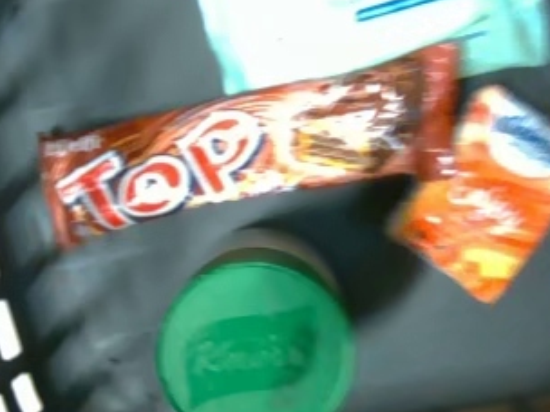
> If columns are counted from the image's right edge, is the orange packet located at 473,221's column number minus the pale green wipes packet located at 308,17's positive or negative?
negative
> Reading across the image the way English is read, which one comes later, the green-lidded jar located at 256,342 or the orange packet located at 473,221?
the orange packet
